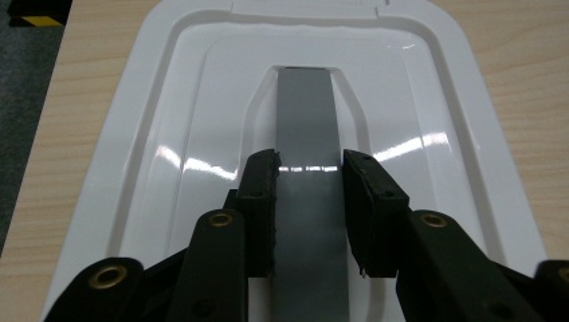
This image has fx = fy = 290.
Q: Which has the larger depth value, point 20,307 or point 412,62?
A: The farther one is point 412,62.
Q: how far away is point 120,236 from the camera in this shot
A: About 114 mm.
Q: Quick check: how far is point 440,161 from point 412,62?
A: Straight line: 55 mm.
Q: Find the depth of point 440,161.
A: It's 130 mm away.
